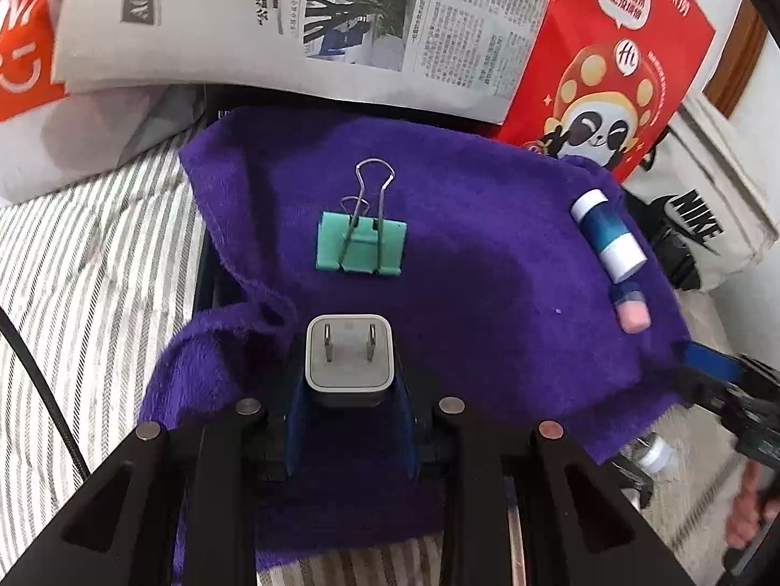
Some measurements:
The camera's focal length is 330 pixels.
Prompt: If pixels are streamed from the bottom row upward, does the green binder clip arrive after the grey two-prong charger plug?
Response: yes

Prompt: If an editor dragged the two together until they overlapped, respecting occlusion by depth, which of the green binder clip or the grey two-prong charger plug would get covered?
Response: the green binder clip

